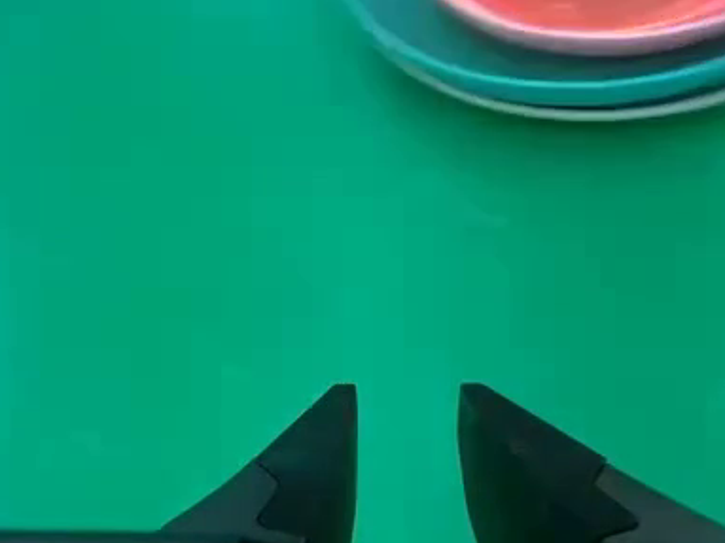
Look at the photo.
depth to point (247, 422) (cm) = 24.0
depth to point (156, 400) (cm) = 25.3
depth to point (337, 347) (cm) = 24.6
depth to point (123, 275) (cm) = 28.9
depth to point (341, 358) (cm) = 24.4
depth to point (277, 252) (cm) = 27.5
